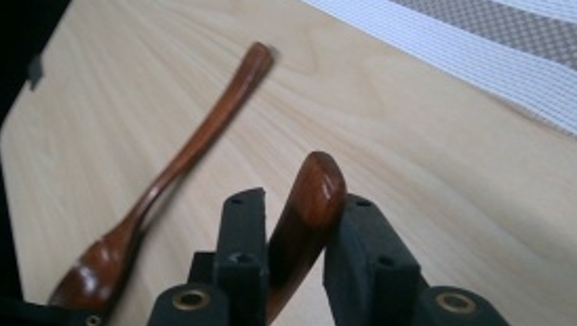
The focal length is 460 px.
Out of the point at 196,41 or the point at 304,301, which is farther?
the point at 196,41

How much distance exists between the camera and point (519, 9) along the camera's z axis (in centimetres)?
14.8

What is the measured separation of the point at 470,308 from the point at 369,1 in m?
0.15

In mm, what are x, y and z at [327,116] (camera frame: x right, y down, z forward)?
(15, -18, 181)

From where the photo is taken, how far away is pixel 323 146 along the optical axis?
0.18m

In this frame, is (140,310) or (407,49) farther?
(140,310)

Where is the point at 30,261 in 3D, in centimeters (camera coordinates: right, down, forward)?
(-18.5, 7.1, 30.9)

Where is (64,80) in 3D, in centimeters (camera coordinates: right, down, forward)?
(-19.4, -7.1, 38.4)

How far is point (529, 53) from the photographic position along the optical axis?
0.460ft

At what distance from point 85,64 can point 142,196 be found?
190mm

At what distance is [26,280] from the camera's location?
304 mm

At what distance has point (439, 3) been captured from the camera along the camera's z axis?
0.17m

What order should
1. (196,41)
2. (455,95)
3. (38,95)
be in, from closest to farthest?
(455,95) < (196,41) < (38,95)

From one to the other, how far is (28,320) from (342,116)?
0.15m

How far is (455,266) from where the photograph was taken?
13.2cm

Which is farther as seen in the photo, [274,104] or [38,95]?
[38,95]

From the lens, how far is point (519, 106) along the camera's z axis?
0.14 metres

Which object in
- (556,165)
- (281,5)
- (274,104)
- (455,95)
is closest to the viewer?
(556,165)

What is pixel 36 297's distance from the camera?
285 mm

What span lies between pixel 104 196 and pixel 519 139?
226 millimetres

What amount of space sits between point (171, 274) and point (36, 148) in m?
0.24

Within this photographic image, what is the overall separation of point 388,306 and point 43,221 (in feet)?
1.03

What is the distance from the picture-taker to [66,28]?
42.5 centimetres
